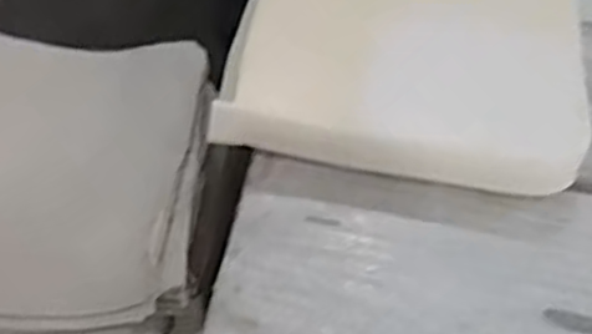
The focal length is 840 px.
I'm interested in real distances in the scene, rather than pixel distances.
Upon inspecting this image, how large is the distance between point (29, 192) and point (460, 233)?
1.681ft

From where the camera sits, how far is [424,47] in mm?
1096

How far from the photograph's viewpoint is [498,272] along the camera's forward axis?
0.92 metres

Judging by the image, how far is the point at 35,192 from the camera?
1.01 m

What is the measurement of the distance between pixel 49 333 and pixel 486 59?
2.058 ft

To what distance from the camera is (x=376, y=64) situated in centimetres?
107.8

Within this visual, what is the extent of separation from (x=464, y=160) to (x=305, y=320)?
0.29 m

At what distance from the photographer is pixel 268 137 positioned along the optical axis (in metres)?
1.00

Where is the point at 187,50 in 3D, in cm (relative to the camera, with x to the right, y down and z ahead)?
(-15.8, -16.8, 120.8)

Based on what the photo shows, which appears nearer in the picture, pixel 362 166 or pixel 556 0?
pixel 362 166

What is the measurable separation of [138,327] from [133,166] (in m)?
0.23

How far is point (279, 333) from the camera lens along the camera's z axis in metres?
0.84

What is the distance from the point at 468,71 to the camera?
3.520 feet

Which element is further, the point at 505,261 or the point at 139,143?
the point at 139,143

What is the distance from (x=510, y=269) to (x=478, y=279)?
0.04 metres

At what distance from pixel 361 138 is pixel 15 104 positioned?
46.6cm

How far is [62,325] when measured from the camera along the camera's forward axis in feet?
3.00

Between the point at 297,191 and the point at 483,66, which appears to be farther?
the point at 483,66

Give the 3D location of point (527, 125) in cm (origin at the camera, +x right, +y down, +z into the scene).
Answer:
(26.6, -4.8, 102.1)

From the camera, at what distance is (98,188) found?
3.380 feet

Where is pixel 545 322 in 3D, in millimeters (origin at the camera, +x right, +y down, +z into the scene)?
(249, 157, 884)
